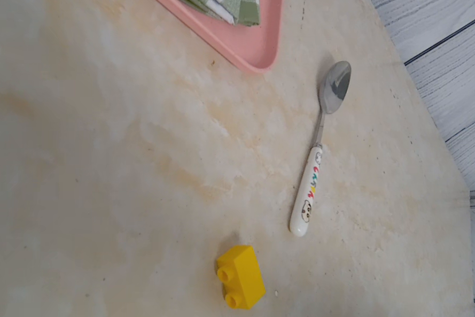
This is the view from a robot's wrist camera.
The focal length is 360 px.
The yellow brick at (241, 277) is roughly 2.6 cm across.
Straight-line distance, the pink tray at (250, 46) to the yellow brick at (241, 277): 16.0 cm.
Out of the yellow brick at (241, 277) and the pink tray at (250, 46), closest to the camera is the yellow brick.
